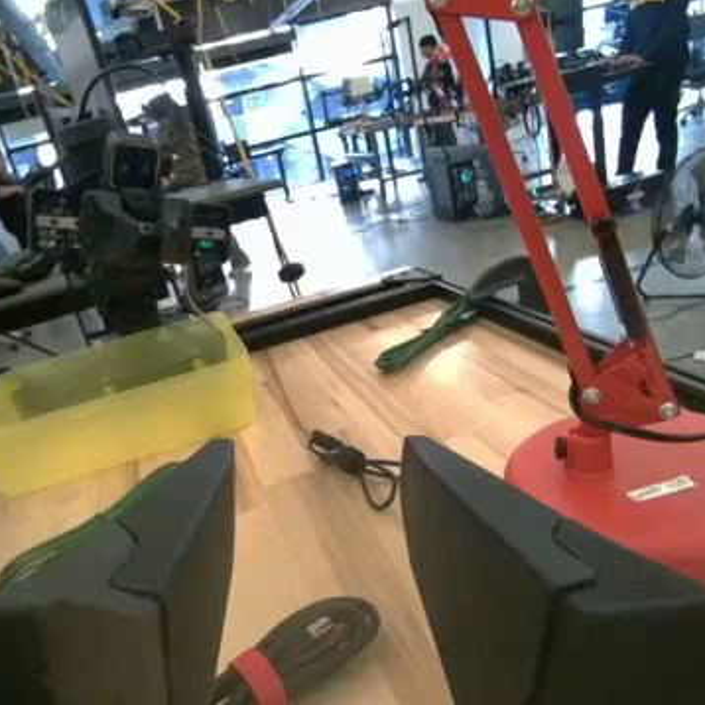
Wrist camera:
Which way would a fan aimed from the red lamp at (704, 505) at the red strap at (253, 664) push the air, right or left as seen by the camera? left
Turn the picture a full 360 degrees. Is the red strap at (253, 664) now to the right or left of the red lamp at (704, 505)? left
